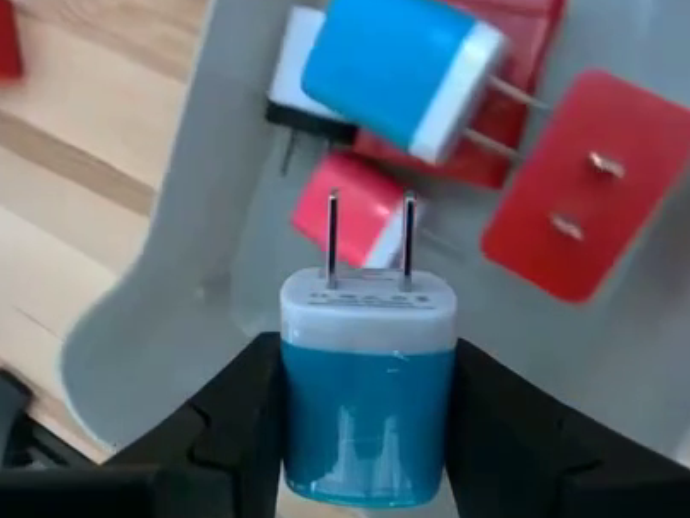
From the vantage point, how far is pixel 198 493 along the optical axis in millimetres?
48

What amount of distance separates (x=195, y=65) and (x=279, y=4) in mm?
35

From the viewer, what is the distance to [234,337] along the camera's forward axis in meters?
0.208

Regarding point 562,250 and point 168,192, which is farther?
point 168,192

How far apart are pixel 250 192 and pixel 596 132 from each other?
11.5 cm

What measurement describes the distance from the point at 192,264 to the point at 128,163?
0.067 meters

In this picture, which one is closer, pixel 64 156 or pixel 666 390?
pixel 666 390

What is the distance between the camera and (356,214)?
0.542ft

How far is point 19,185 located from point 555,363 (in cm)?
23.7

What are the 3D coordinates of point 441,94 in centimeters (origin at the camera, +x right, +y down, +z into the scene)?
(2.1, -3.5, 12.1)

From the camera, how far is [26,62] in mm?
232

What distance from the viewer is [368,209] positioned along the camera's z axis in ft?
0.538

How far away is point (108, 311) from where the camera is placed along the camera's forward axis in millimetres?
159

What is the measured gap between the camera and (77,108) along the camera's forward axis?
22.8 cm

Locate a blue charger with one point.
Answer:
(368, 388)

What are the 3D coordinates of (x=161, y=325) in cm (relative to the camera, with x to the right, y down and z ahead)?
(-6.1, 2.2, 18.0)

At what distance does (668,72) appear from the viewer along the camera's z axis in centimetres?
15.9

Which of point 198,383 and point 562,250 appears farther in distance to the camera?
point 198,383
